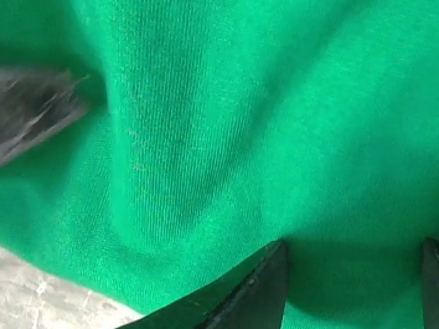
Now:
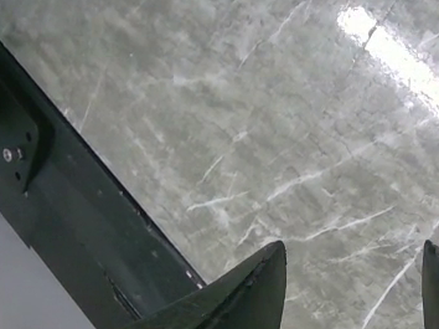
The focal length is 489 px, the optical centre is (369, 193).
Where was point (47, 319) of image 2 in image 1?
out of view
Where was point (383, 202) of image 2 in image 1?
hidden
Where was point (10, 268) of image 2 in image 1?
out of view
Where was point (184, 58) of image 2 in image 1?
out of view
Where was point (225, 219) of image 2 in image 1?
out of view
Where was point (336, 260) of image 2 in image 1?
out of view
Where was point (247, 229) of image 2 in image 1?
out of view
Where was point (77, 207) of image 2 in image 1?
out of view
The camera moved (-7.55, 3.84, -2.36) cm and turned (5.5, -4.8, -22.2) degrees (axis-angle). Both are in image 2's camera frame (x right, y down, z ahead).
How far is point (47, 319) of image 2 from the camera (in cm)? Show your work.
Same point in image 1: out of view, so can't triangulate
Depth ≈ 38.0 cm
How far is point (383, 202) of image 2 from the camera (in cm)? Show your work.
Same point in image 1: hidden, so can't triangulate
Depth ≈ 22.7 cm
